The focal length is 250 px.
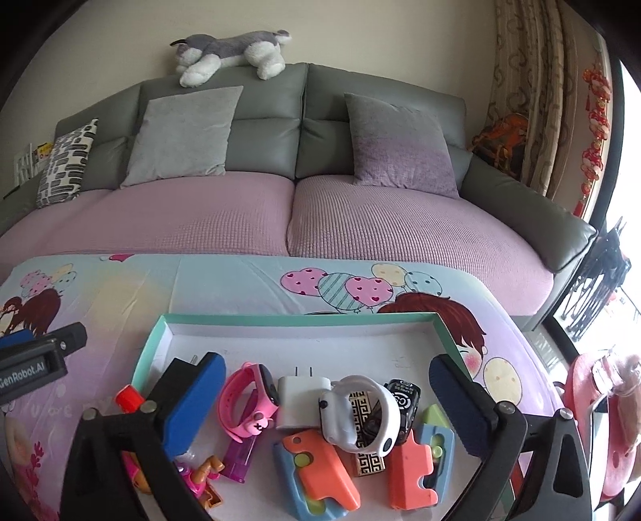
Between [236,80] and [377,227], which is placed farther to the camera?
[236,80]

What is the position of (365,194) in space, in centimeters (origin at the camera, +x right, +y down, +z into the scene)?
(10.7, -23.5, 62.4)

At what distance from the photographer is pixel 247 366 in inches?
7.26

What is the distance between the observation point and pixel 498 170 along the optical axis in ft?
2.803

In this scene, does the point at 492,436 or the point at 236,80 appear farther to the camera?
the point at 236,80

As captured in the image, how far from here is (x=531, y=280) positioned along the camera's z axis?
0.507 metres

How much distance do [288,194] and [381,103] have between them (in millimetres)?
513

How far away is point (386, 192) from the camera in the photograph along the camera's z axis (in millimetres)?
667

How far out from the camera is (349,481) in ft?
0.412

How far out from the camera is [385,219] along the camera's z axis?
1.659ft

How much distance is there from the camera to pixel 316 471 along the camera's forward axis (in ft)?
0.419

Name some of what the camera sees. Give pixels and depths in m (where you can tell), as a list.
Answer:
- plush dog (227,50)
- white watch (359,413)
- red-capped tube (128,396): 0.120 m
- pink watch (247,394): 0.185 m
- black charger (176,376)
- white charger (299,394): 0.168 m

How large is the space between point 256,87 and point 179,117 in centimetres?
31.9

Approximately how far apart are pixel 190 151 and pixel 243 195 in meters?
0.319

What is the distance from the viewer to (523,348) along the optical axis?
0.798 ft

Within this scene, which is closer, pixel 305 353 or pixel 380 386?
pixel 380 386

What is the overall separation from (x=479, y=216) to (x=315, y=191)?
522 millimetres

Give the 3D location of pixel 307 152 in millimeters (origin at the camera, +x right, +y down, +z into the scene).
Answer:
(-63, -480, 816)
